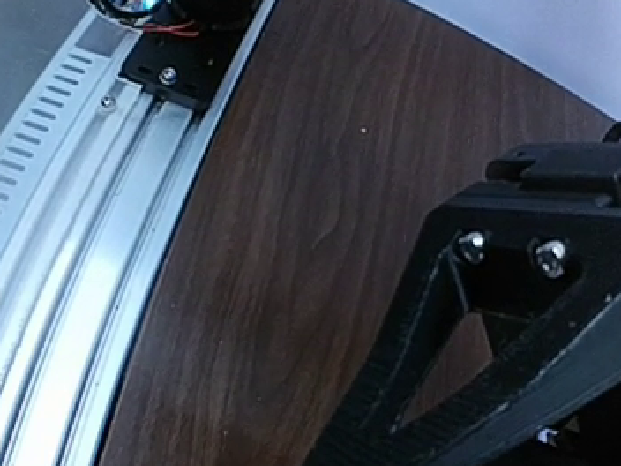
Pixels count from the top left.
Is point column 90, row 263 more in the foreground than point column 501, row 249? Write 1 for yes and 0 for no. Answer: 0
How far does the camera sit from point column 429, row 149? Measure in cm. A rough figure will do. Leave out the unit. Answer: 47
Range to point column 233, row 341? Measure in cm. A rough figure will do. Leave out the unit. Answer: 34
